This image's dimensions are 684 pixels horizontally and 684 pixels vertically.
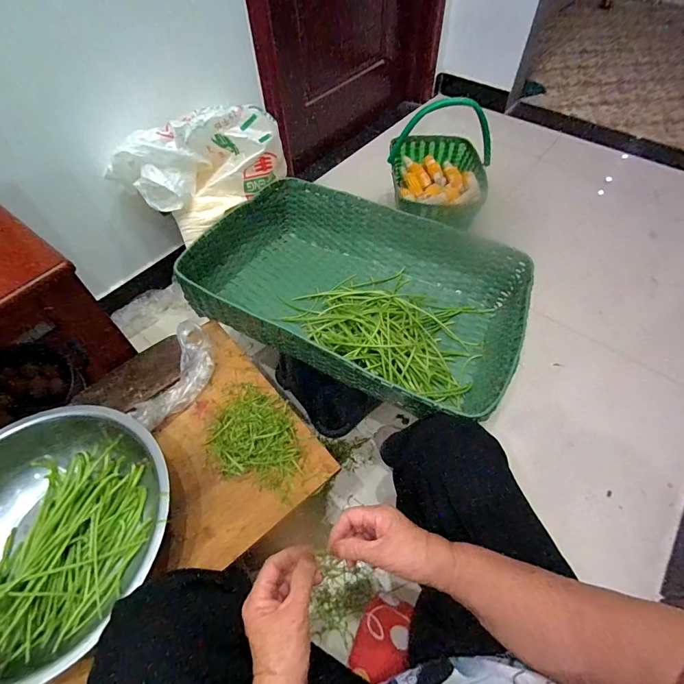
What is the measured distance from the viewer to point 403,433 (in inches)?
21.58

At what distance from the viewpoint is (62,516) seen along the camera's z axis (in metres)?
0.550

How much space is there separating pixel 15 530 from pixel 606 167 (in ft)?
6.242

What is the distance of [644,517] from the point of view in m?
0.786

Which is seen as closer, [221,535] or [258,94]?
[221,535]

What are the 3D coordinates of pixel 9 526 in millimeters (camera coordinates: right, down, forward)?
(-485, 269, 560)

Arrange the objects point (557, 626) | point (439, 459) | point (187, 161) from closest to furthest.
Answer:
point (557, 626), point (439, 459), point (187, 161)

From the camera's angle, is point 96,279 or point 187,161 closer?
point 187,161

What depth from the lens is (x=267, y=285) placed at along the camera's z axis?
2.955 ft

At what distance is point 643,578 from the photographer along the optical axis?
73.7cm

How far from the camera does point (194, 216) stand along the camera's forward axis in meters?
0.926

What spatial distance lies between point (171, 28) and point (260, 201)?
44.6cm

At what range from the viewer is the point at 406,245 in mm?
930

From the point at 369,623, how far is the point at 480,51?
1.948 m

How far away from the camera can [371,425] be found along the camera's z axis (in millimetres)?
935

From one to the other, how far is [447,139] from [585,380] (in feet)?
2.797

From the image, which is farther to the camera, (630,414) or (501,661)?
(630,414)

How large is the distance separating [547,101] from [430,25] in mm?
688

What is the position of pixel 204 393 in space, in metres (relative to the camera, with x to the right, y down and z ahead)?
(-0.250, 0.093, 0.699)

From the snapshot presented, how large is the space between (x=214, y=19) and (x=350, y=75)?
645mm

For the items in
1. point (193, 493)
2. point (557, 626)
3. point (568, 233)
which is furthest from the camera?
point (568, 233)

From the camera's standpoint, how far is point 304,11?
1.211 m

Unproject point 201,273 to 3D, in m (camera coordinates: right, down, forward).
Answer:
(-0.293, -0.142, 0.798)
